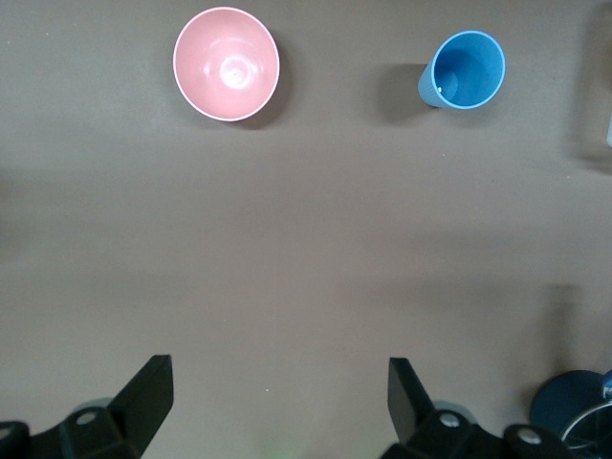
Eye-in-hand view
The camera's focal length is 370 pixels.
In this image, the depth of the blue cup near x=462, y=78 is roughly 19.6 inches.
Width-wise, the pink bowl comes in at 5.3 inches.
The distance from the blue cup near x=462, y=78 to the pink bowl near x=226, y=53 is 12.6 inches.
